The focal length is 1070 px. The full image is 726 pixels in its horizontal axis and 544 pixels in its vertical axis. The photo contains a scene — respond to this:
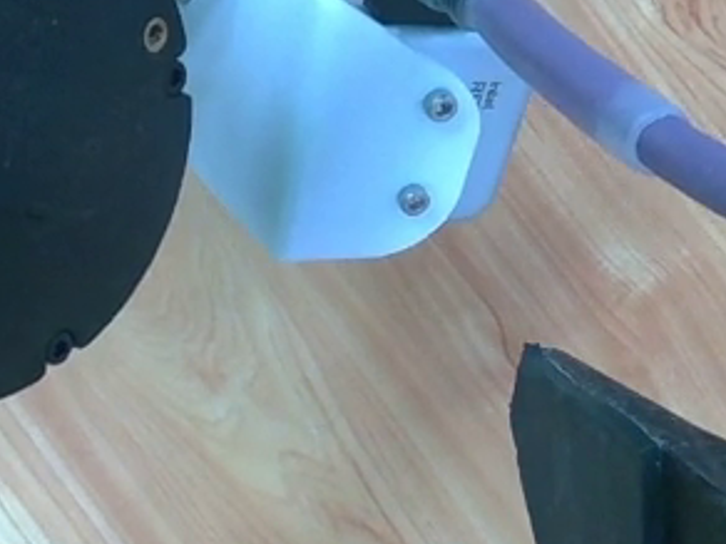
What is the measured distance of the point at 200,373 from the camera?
0.32m

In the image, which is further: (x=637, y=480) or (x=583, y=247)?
(x=583, y=247)

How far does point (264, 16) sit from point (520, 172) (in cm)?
17.5

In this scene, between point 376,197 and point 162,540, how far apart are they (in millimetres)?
171

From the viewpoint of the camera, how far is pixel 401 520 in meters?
0.33

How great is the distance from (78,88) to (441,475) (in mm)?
233

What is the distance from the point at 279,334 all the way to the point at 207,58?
155 mm

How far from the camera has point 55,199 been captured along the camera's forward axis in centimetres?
11.7

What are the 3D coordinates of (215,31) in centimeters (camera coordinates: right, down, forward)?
(-2.6, -4.1, 17.9)

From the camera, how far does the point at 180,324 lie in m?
0.32

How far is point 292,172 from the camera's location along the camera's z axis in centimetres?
18.2

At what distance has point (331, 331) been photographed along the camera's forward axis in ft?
1.07

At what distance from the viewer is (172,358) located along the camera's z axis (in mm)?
323

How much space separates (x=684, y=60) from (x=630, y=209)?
2.00 inches

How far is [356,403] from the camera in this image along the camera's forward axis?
0.33m

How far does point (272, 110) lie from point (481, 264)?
164 millimetres

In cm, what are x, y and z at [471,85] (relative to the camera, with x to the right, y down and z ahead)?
(1.8, -3.2, 18.4)

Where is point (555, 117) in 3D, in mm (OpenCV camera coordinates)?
(58, -48, 339)

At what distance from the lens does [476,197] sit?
20.1cm
